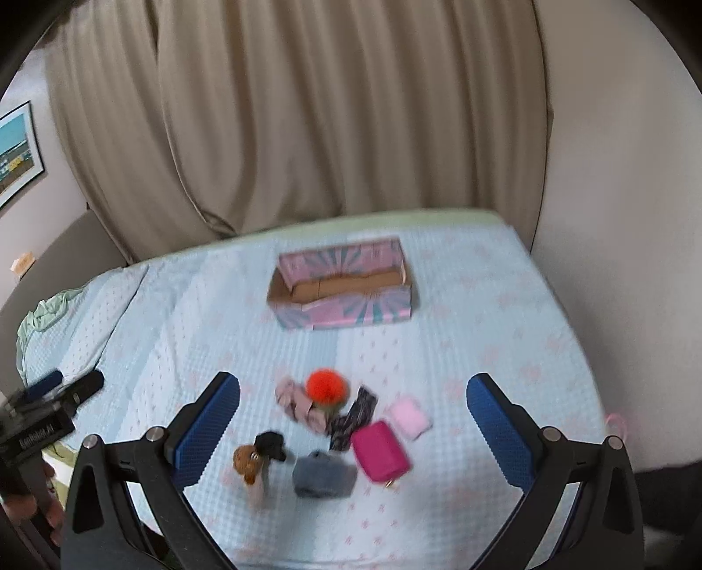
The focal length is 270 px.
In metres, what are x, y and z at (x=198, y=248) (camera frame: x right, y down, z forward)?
(-0.656, -0.219, 1.019)

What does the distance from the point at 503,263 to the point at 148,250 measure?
61.94 inches

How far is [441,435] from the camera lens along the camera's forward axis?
38.4 cm

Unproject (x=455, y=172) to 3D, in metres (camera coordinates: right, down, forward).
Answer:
(0.380, -0.457, 0.839)

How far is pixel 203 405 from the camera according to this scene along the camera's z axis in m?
0.08

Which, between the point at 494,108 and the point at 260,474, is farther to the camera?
the point at 494,108

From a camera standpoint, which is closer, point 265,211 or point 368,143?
point 368,143

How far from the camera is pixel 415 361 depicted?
1.630 feet

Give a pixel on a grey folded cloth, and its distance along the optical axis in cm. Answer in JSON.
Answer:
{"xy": [323, 475], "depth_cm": 33.5}

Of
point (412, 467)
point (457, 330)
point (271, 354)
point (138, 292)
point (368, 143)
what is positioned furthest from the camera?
point (138, 292)

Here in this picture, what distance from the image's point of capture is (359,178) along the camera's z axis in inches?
34.82

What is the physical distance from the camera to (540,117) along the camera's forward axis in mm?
542

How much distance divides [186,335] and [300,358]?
0.37 meters

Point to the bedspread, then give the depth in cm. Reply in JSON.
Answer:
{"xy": [482, 329], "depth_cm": 50.9}

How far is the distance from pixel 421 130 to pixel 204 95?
75.5 centimetres

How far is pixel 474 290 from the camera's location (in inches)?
23.05

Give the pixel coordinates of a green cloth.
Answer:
(39, 316)

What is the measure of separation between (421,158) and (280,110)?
0.51 meters

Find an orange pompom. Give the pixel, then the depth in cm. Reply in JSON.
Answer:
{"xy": [326, 385], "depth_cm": 45.2}

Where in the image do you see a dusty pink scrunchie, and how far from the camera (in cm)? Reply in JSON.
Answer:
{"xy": [298, 403], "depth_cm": 43.8}

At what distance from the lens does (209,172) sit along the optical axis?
31.23 inches

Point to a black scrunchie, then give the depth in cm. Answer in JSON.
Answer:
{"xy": [270, 443], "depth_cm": 40.7}

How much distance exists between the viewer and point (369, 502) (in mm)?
328
